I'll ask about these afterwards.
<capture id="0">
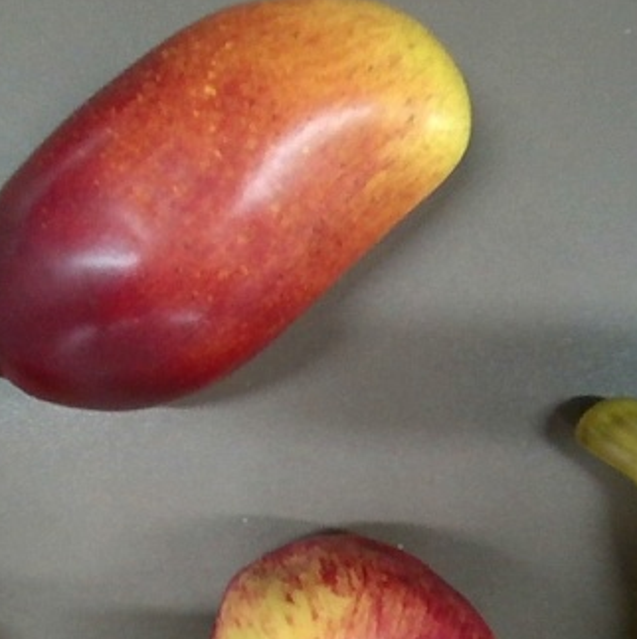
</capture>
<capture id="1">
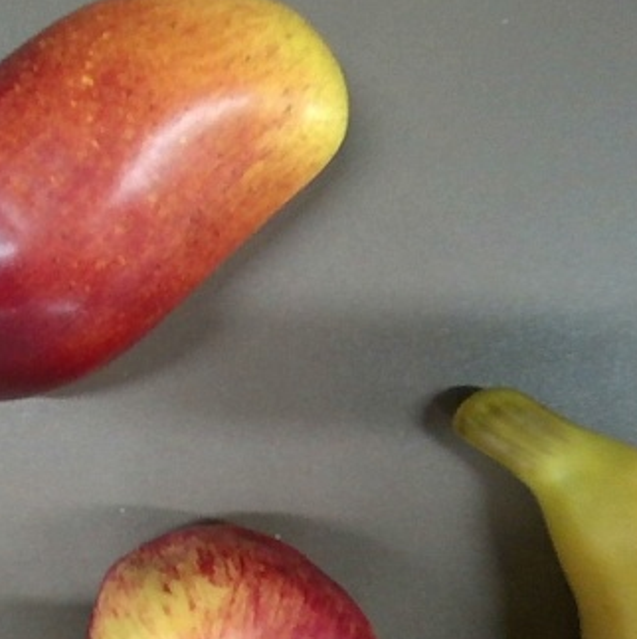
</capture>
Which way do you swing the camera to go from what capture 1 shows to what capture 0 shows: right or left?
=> left
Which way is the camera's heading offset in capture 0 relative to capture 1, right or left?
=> left
